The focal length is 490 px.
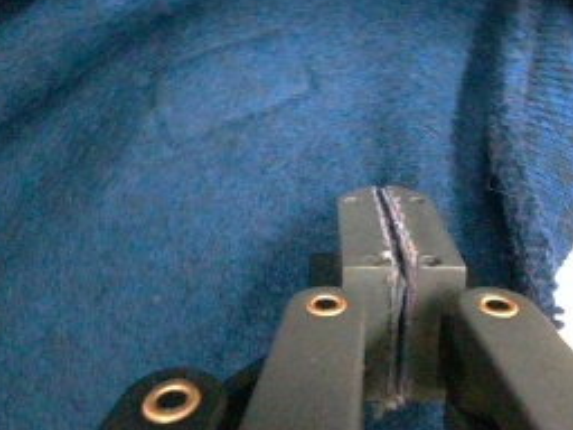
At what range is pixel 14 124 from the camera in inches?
4.86

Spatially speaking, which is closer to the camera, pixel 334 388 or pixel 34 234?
pixel 334 388

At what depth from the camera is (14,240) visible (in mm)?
122

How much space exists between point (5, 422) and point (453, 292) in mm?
104

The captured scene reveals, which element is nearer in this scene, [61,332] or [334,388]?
[334,388]

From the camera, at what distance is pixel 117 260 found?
122 millimetres

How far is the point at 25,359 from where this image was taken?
0.119 meters

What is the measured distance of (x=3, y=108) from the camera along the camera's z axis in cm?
12.2

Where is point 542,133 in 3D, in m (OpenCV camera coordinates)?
(0.056, -0.018, 0.100)

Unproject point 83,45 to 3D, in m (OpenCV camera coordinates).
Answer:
(-0.047, -0.040, 0.117)

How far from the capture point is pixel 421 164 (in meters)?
0.111

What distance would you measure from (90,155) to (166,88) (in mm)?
25

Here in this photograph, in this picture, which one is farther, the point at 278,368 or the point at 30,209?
the point at 30,209

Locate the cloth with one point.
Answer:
[142,139]

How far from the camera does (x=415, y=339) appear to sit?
0.081m

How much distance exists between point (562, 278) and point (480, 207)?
0.029 m

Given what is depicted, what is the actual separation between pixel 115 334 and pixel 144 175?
0.042 metres

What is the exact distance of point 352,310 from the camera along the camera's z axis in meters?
0.072
